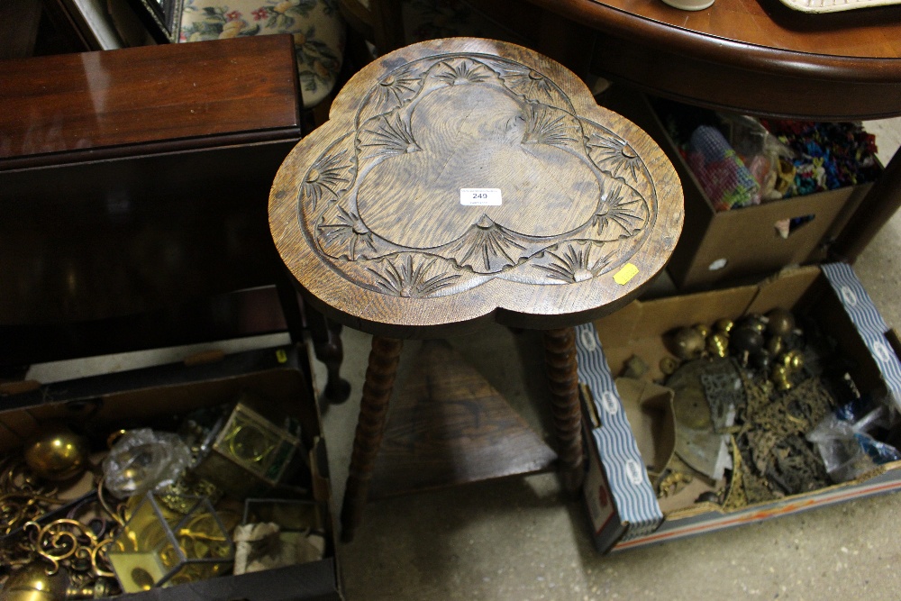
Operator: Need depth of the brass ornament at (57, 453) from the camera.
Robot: 44.4 inches
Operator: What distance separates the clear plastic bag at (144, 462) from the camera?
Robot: 45.5 inches
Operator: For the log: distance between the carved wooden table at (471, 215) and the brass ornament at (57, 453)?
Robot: 23.2 inches
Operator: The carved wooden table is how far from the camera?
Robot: 35.4 inches
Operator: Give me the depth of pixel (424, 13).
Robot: 53.1 inches
